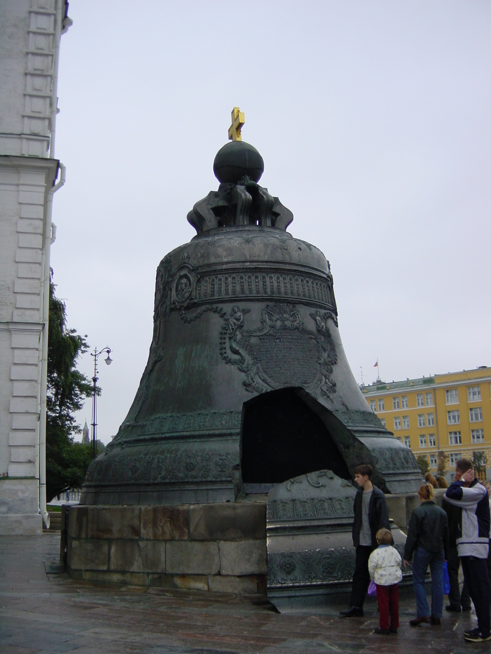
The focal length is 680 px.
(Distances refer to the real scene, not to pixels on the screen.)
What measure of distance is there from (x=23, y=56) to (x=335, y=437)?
51.8 feet

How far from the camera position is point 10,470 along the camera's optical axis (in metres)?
15.0

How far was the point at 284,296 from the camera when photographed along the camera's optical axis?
6695 mm

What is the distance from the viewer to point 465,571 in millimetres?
4656

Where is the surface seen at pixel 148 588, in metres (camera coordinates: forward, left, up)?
(5.49, 0.78, -2.10)

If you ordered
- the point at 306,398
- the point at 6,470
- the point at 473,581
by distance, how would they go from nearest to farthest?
the point at 473,581 → the point at 306,398 → the point at 6,470

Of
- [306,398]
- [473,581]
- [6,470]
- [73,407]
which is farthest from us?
[73,407]

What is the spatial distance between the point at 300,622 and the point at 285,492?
40.0 inches

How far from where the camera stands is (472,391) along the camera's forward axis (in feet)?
183

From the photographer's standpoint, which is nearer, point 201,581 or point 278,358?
point 201,581

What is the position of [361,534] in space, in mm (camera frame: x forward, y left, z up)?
(4828, -818, -1469)

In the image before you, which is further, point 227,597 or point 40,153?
point 40,153

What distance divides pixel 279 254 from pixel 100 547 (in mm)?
3189

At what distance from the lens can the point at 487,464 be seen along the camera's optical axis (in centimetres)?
5397

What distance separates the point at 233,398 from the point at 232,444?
0.52m

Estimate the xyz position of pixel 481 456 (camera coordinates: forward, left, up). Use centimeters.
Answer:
(5294, -1830, -1003)

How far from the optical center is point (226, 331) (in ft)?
21.2

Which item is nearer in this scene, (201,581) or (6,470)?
(201,581)

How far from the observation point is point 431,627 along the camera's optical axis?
4535mm

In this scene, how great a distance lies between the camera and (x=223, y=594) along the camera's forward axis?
5.17 metres

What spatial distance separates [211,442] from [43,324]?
37.4 feet

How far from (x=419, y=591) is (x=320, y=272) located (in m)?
3.46

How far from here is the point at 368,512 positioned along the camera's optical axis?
4852mm
